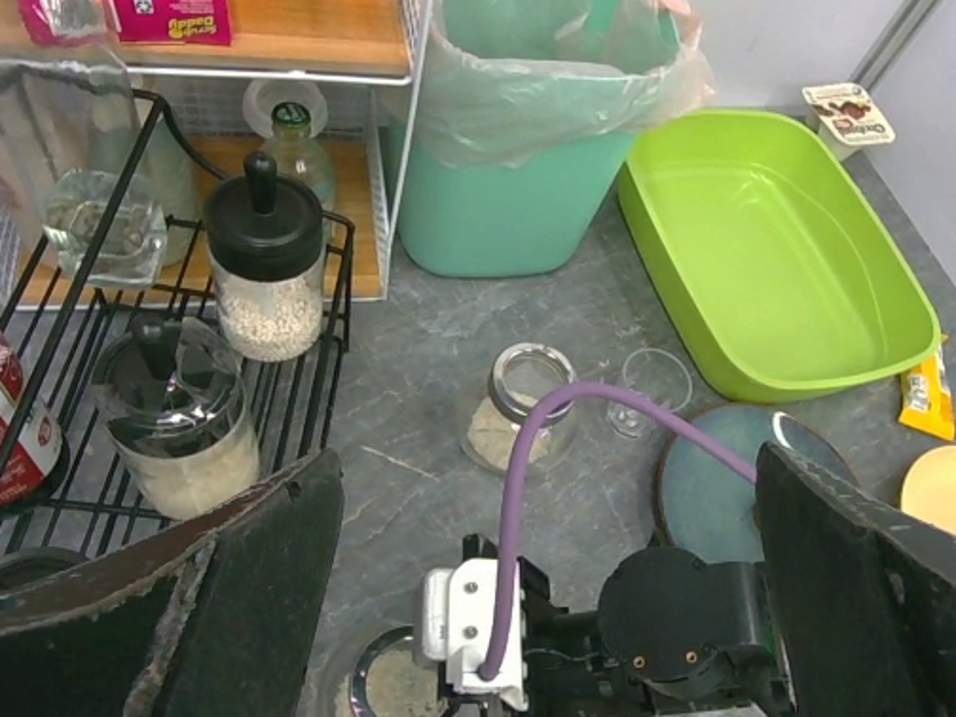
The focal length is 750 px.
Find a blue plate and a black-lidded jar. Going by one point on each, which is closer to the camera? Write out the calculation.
Blue plate: pixel (704, 501), depth ≈ 67.4 cm
Black-lidded jar: pixel (262, 217), depth ≈ 39.7 cm
Depths: 39.7 < 67.4
Closer to the camera: black-lidded jar
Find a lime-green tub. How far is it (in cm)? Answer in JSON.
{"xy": [788, 289], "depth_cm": 84.2}
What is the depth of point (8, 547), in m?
0.494
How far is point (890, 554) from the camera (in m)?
0.090
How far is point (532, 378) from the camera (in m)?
0.572
